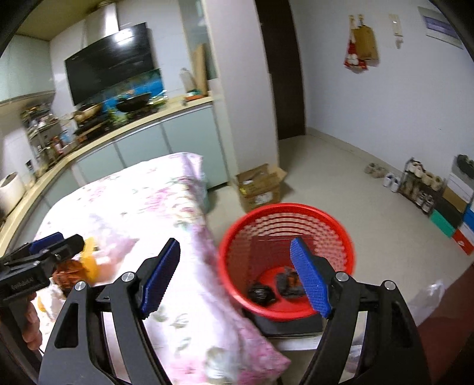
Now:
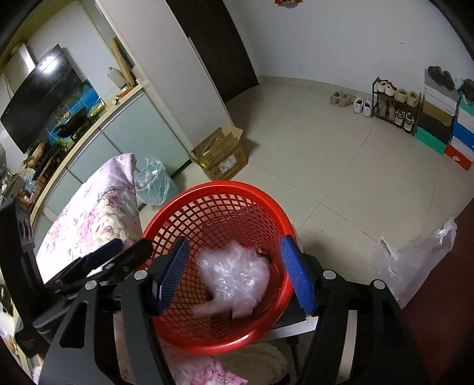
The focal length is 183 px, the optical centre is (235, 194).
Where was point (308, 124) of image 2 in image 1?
[341, 185]
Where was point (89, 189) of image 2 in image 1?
[154, 168]
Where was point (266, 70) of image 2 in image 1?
[316, 124]
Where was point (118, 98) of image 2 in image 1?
[185, 100]
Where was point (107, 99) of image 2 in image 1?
[170, 96]
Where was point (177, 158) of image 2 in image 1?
[216, 177]
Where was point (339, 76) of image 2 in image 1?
[379, 149]
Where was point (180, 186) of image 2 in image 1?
[212, 202]
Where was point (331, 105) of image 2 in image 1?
[364, 173]
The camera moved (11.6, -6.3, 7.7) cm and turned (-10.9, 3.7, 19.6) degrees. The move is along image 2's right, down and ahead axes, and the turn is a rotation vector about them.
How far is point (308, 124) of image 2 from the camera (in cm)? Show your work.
In image 1: (341, 185)
Lens distortion: too large to triangulate
Estimated depth ≈ 123.9 cm
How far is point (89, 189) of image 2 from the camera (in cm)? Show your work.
In image 1: (154, 168)
Lens distortion: too large to triangulate
Estimated depth ≈ 40.8 cm
